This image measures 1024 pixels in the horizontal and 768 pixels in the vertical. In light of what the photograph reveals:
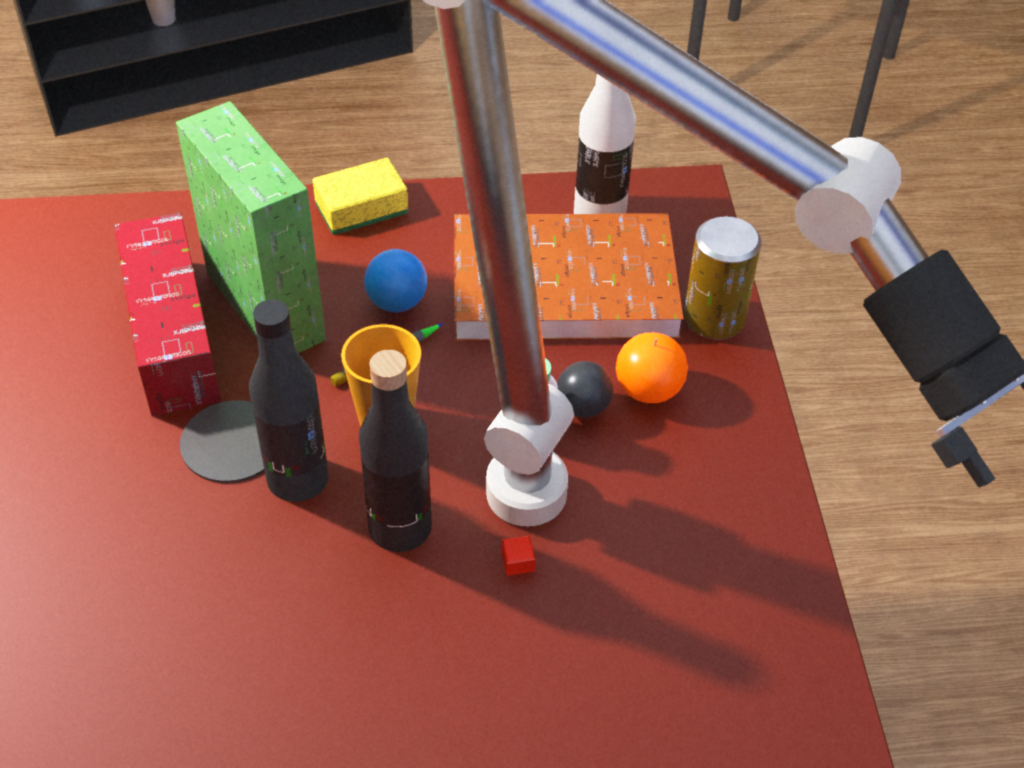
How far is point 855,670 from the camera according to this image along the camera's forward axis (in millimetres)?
1249

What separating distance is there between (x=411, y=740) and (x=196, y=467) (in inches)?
14.16

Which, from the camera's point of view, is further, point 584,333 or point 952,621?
point 952,621

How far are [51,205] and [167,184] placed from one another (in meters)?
1.413

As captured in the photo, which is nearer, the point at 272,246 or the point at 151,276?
the point at 272,246

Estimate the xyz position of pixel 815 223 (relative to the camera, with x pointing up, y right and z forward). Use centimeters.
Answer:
(11.6, 22.0, 102.9)

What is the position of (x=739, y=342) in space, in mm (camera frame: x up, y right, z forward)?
(44, 241, 1502)

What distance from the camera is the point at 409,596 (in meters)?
1.291

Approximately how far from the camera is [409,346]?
4.489ft

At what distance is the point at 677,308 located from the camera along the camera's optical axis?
1492 mm

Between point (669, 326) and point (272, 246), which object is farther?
point (669, 326)

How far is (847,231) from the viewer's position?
1.019m

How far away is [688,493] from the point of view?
1372mm

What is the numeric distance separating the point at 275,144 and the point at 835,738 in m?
2.207

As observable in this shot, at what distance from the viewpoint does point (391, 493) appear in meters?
1.252

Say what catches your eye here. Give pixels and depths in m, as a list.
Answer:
- box [166, 314]: 1.412 m

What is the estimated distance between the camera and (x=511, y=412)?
1246 millimetres

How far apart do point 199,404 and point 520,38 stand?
6.995 feet
